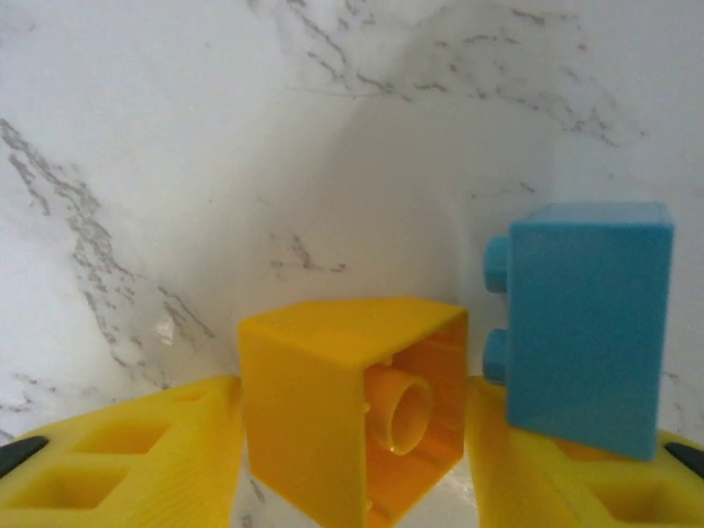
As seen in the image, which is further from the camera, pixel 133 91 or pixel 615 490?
pixel 133 91

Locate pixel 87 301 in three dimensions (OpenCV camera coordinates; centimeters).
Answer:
(-5.5, 0.8, 8.9)

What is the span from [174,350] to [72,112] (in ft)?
0.17

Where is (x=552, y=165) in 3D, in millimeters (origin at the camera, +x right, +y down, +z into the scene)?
(39, -19, 83)

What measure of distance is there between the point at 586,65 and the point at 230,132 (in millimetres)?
68

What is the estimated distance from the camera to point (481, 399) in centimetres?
8.0

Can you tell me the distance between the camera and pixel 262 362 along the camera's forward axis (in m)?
0.08

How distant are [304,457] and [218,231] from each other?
4.5 centimetres

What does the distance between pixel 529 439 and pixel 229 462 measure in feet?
0.18

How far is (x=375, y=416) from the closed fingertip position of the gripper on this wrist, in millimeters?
24

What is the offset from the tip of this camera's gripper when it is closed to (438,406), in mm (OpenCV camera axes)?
(16, -1, -10)

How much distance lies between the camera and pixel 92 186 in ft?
0.28

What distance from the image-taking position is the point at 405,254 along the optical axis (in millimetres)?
87

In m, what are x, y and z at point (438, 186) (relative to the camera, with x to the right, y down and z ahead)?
(0.017, -0.015, 0.084)

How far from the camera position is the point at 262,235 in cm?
8.6

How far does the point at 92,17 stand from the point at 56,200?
1.39 inches

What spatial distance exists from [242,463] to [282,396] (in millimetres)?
33

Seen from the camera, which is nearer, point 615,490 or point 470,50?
point 615,490

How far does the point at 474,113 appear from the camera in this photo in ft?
0.27

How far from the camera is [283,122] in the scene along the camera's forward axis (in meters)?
0.08

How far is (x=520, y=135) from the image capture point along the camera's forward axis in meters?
0.08

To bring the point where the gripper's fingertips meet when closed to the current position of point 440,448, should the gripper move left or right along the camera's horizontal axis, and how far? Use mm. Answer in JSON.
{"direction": "right", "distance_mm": 17}

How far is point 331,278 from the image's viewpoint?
0.09 m
